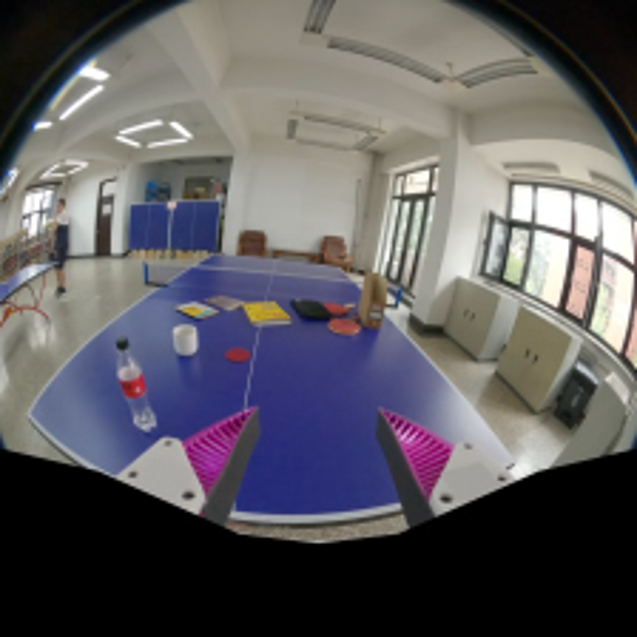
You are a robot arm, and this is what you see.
Is distance camera to the yellow sheet at (265, 314) smaller than 2m? Reply YES or NO. YES
If you measured from the camera, would the small white cup at (186, 339) or the surface at (464, 302) be closer? The small white cup at (186, 339), I think.
Tell me the distance from the camera to the blue table at (300, 399). Approximately 0.69m.
From this vantage point, how far off is the surface at (442, 305)? It's roughly 3.41m from the lens.
How far away from the viewer does the surface at (231, 359) sit? About 0.82m.
What's farther from the viewpoint: the surface at (300, 172) or the surface at (410, 251)? The surface at (300, 172) is farther.
which is nearer, the surface at (245, 140) or the surface at (228, 206) I'd say the surface at (245, 140).
